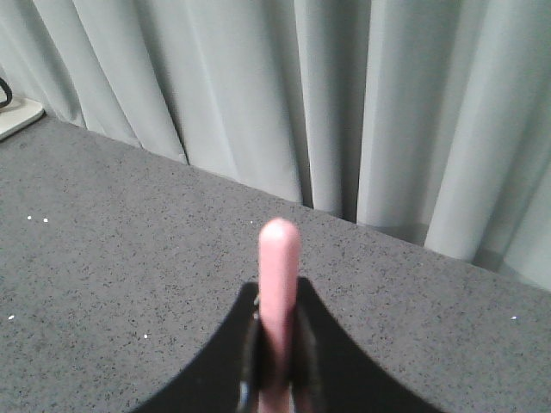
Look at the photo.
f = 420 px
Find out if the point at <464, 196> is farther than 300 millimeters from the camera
Yes.
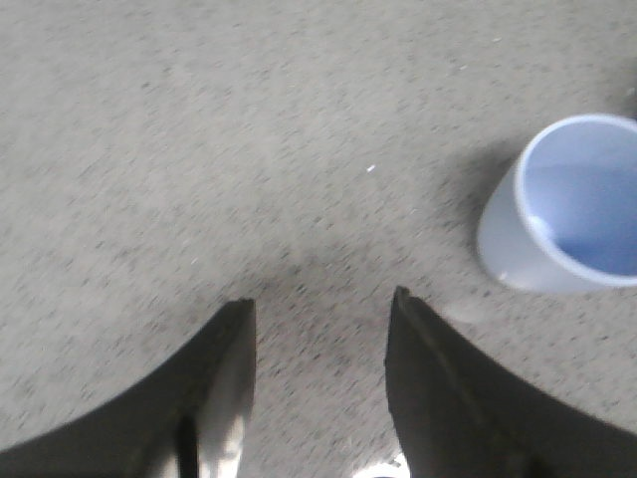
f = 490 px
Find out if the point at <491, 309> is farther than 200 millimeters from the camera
Yes.
